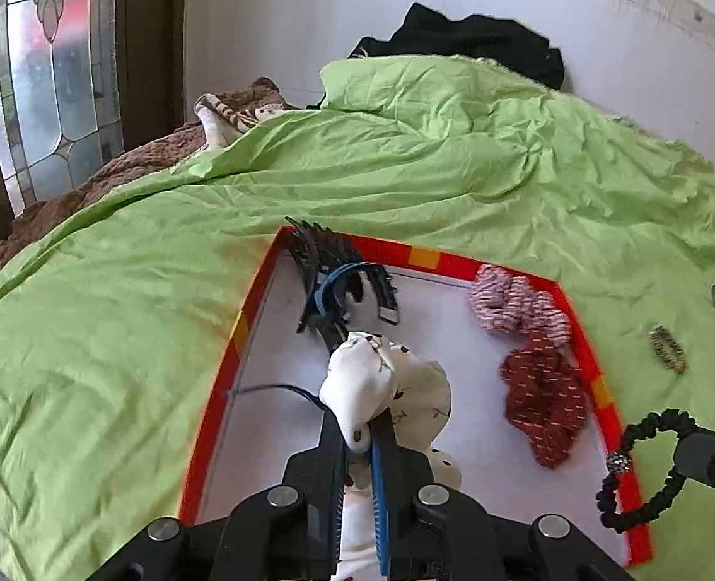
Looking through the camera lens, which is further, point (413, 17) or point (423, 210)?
point (413, 17)

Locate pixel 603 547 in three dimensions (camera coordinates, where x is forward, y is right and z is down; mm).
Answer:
(165, 155, 157)

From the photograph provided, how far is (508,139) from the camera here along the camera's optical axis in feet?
1.84

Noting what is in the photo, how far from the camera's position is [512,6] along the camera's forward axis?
0.64 metres

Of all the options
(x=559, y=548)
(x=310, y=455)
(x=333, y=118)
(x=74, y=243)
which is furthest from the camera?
(x=333, y=118)

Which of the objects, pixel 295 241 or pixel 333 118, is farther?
pixel 333 118

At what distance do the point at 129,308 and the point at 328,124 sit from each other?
0.41m

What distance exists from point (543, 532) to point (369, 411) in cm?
5.4

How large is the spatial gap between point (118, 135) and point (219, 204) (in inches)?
27.71

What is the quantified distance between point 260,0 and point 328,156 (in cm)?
69.5

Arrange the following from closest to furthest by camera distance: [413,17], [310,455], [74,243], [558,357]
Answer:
[310,455], [558,357], [74,243], [413,17]

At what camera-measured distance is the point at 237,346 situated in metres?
0.22

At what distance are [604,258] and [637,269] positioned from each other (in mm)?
68

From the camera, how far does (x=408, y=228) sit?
0.41 metres

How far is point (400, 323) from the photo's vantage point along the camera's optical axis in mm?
286

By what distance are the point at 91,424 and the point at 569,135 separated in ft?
2.27

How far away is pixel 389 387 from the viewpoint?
102 millimetres

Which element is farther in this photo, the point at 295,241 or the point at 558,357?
the point at 295,241

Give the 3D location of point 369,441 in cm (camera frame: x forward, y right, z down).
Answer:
(9.8, 0.3, 4.0)

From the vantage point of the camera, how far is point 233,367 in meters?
0.21

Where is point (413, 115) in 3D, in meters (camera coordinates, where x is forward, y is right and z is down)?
(0.600, 0.093, -0.296)

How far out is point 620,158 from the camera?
515 mm

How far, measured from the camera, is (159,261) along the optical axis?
0.948 feet
